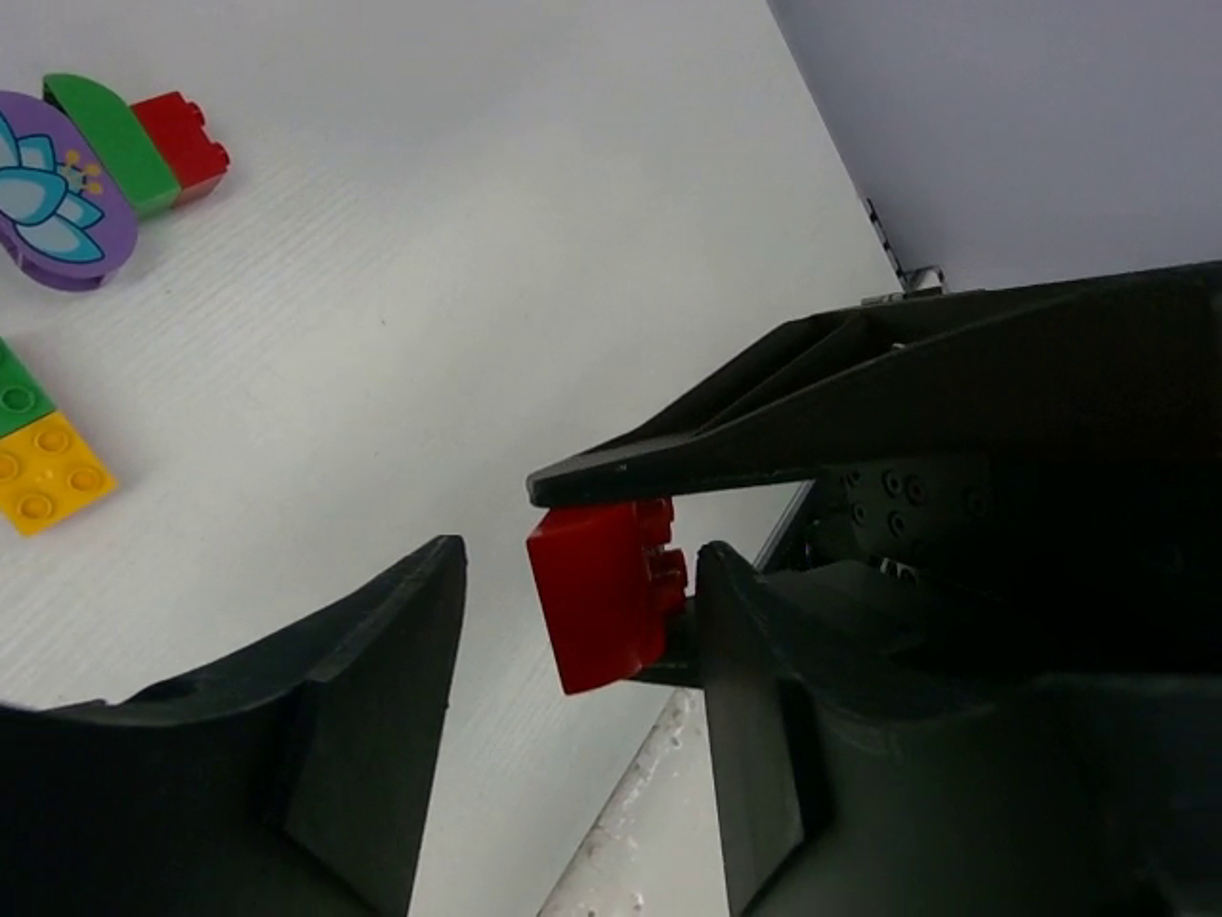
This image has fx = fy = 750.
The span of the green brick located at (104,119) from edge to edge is 2 centimeters.
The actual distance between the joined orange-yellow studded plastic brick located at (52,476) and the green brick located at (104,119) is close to 13 centimeters.
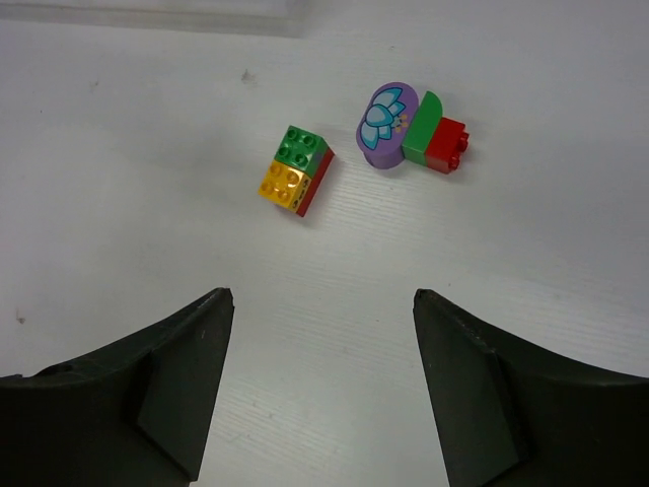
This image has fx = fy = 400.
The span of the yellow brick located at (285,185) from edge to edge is 3 centimeters.
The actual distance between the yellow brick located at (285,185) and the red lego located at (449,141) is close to 13 centimeters.
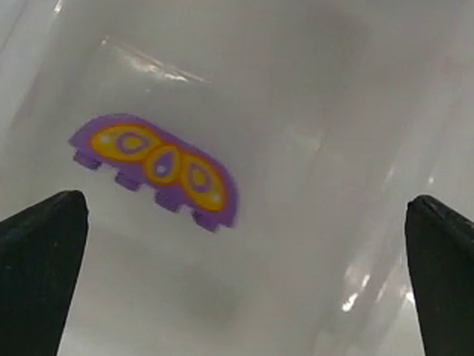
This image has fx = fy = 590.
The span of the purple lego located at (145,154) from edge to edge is 2 centimeters.
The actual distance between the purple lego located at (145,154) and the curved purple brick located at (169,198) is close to 2 centimeters.
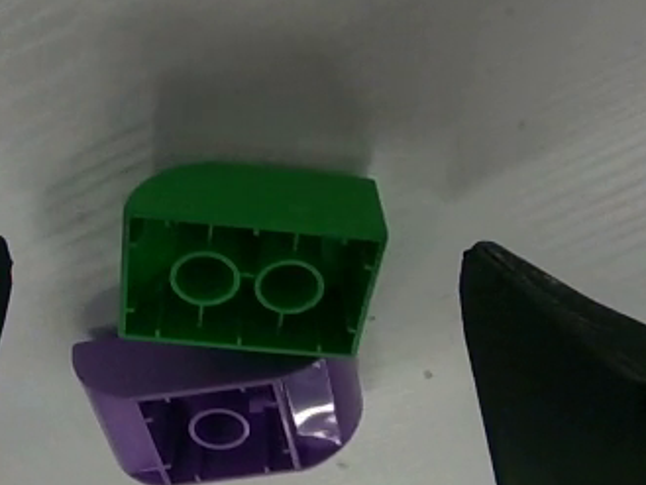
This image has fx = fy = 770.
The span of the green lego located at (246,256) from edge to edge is 5 centimeters.
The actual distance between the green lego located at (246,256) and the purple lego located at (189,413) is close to 5 centimeters.
